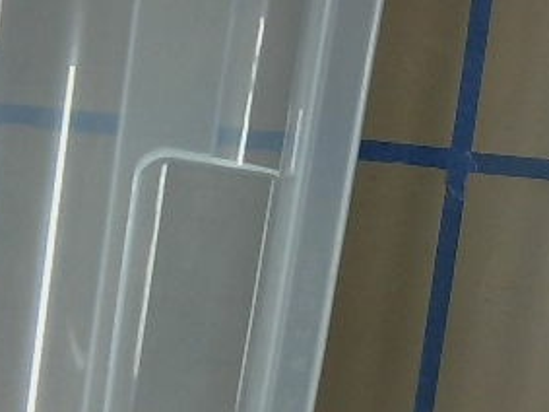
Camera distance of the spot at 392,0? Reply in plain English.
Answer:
The distance between the camera and the spot at 392,0 comes out to 0.406 metres.
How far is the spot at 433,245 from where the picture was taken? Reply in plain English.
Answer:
The estimated depth of the spot at 433,245 from the camera is 0.434 metres.
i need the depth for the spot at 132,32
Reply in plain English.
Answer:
The spot at 132,32 sits 0.405 metres from the camera.
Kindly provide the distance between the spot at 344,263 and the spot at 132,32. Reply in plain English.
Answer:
The distance from the spot at 344,263 to the spot at 132,32 is 0.147 metres.
